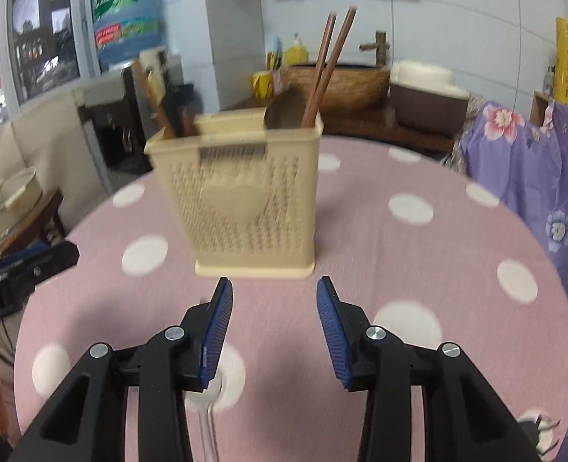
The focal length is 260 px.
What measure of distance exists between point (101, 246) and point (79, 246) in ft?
0.173

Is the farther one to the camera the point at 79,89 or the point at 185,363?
the point at 79,89

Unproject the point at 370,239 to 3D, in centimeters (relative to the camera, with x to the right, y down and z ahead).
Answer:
(10.8, 1.1, 31.3)

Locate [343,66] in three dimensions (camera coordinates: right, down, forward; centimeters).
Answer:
(24.3, -65.1, 87.8)

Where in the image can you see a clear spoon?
(208,423)

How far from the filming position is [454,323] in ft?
0.687

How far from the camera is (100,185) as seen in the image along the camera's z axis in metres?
0.945

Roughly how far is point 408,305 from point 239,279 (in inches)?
7.05

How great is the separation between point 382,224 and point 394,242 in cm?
3.7

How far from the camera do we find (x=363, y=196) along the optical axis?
387 mm

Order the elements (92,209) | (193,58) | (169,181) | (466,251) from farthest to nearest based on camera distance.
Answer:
(92,209) → (193,58) → (466,251) → (169,181)

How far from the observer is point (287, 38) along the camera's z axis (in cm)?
95.0

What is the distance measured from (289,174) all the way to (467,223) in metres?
0.298

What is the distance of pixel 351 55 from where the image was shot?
90.8 centimetres

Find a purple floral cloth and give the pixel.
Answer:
[550, 181]

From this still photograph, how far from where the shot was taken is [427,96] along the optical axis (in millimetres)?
513

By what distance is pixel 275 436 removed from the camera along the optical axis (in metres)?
0.153

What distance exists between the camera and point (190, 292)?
0.265 meters

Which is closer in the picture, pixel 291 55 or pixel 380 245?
pixel 380 245
